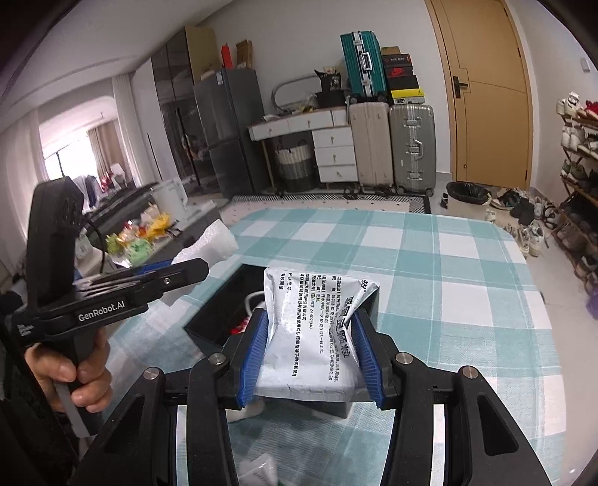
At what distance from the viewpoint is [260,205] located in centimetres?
203.2

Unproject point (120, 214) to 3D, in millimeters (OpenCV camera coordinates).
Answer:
(-1502, -355, 1323)

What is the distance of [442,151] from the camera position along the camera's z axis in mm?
1732

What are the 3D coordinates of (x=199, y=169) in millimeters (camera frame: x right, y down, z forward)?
(-1453, -1172, 2581)

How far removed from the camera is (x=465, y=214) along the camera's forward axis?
2.987 ft

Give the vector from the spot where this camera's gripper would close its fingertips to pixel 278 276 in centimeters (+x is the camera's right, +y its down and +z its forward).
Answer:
(-2.0, -2.6, 0.5)

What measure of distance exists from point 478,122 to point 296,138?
185.8cm

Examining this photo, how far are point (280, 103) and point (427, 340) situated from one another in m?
2.459

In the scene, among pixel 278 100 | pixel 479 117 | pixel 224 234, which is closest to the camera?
pixel 224 234

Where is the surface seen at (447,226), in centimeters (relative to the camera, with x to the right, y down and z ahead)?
(28.9, -6.9, 42.0)

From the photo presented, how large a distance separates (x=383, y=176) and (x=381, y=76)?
33.10 inches

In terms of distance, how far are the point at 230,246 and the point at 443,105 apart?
225.1cm

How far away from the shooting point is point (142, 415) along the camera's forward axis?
0.043 m

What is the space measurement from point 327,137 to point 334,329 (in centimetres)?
188.8

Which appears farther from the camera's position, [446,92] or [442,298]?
[446,92]

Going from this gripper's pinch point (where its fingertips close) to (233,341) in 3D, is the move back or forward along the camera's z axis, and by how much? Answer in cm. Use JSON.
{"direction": "back", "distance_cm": 3.9}

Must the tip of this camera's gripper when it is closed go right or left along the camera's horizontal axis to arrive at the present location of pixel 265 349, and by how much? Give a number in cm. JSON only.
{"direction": "left", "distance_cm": 2.4}

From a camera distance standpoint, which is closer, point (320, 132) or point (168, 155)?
point (320, 132)

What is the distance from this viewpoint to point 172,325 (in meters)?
0.313

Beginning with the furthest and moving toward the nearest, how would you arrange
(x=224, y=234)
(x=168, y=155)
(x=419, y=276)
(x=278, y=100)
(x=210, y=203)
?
(x=168, y=155) > (x=278, y=100) > (x=210, y=203) > (x=419, y=276) > (x=224, y=234)

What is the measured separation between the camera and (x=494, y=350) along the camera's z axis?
0.614 feet

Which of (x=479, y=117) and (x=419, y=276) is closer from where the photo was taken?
(x=419, y=276)

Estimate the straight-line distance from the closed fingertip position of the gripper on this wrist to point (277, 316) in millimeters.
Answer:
21

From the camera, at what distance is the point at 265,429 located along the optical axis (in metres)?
0.176

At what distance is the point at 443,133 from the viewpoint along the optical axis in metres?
1.614

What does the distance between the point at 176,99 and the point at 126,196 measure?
4.954 feet

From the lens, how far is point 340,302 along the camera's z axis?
0.402 ft
